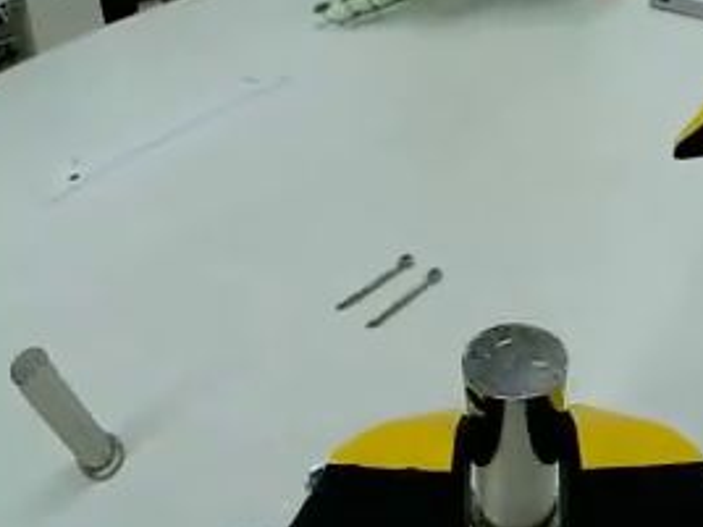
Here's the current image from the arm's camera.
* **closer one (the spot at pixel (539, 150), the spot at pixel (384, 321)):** spot at pixel (384, 321)
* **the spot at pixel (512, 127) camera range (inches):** 16.5
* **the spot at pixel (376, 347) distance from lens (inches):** 10.5
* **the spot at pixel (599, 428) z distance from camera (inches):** 3.7
